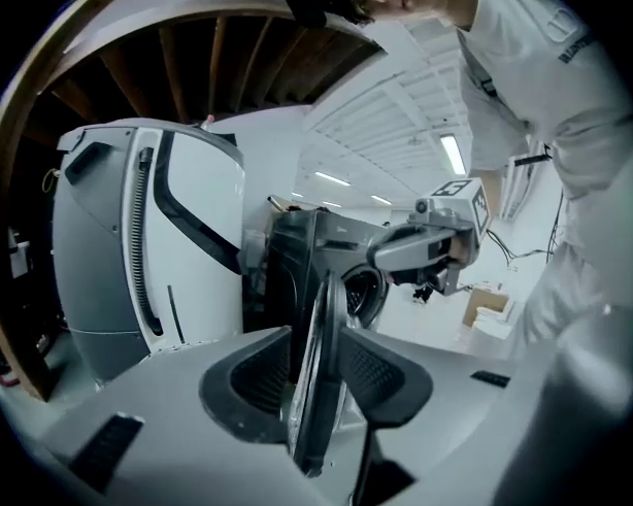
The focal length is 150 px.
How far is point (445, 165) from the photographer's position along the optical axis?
7.176 ft

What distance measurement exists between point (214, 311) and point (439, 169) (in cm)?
422.5

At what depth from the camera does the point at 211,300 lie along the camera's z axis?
1.371 ft

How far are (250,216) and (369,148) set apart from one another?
270.0 cm

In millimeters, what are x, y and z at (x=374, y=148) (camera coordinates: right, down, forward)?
(1168, -2092, 2670)

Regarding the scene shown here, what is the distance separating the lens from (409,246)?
0.149 metres

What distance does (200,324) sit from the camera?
39.2 centimetres

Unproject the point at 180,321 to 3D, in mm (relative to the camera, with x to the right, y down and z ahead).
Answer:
(-396, 200, 348)

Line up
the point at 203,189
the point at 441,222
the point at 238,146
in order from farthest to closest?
the point at 238,146 > the point at 203,189 > the point at 441,222

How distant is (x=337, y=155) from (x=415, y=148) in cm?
167.7

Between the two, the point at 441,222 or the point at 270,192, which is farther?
the point at 270,192

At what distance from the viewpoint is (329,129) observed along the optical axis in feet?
7.578

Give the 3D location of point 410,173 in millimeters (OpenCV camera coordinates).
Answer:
(2345, -1977, 3276)

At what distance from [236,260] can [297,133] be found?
2018 mm

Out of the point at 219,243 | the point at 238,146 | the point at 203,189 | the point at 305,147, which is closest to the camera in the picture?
the point at 203,189

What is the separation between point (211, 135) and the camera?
13.94 inches

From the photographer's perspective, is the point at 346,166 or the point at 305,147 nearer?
the point at 305,147

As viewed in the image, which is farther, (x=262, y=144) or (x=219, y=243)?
(x=262, y=144)

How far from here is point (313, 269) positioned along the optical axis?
541 millimetres

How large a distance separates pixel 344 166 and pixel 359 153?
790 mm

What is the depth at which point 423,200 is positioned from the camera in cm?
19.7

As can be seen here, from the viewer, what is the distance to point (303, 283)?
21.64 inches

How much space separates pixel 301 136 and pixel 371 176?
9.526 ft
